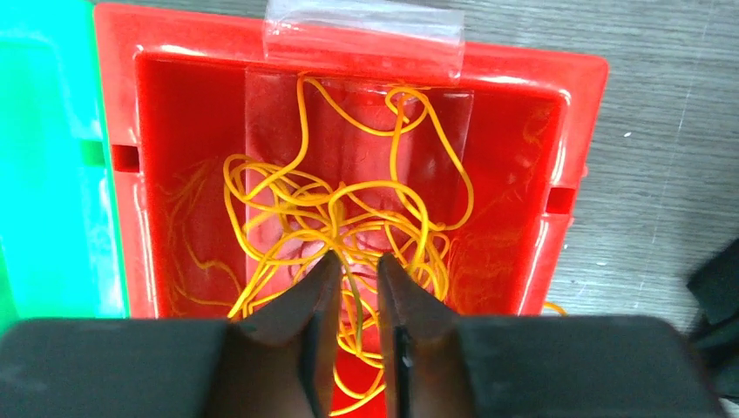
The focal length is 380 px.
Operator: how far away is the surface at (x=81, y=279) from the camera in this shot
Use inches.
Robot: 7.5 inches.
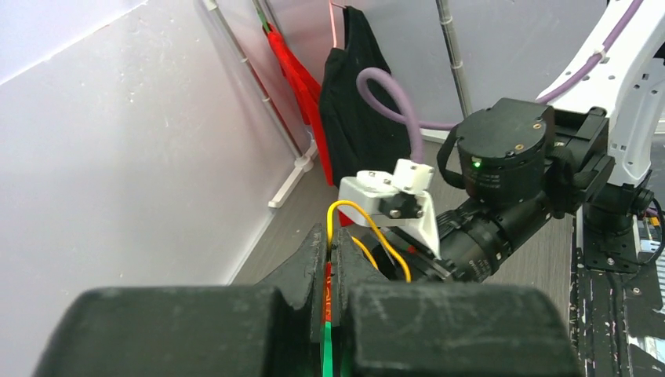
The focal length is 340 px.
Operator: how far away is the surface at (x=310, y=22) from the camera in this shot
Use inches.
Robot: 35.5 inches.
